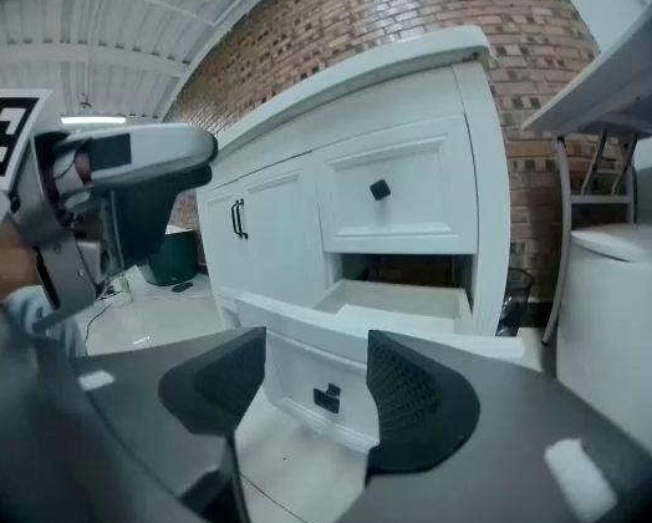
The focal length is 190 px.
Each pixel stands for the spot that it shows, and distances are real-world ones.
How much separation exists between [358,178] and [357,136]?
0.079m

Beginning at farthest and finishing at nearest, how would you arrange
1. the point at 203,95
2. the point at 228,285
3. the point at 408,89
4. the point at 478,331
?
the point at 203,95 → the point at 228,285 → the point at 478,331 → the point at 408,89

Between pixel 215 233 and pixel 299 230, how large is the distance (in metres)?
0.435

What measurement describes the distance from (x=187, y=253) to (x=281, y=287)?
5.943ft

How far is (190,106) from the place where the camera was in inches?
57.44

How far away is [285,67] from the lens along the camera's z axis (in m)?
0.753

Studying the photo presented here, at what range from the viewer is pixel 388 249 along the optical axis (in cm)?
32.4

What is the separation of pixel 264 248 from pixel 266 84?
45.52 inches

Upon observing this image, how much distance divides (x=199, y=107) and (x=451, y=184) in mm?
2417

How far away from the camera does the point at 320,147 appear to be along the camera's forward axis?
340 millimetres

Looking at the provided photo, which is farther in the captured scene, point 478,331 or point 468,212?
point 478,331

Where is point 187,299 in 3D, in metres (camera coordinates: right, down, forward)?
(-1.096, 0.329, 1.281)

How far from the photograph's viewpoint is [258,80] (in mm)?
878

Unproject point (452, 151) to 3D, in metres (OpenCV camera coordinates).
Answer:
(0.192, -0.158, 0.224)

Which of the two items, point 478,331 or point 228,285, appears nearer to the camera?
point 478,331

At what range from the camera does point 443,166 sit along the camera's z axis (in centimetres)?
23.8

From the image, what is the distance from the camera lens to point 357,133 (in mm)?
291

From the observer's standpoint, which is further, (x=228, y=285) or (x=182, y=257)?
(x=182, y=257)

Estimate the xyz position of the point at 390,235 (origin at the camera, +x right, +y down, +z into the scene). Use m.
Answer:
(0.112, -0.043, 0.317)

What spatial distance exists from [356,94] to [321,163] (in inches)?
5.93

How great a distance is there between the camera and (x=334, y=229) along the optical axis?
0.376 metres

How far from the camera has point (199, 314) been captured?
3.462 ft

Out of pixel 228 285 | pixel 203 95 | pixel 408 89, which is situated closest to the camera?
pixel 408 89
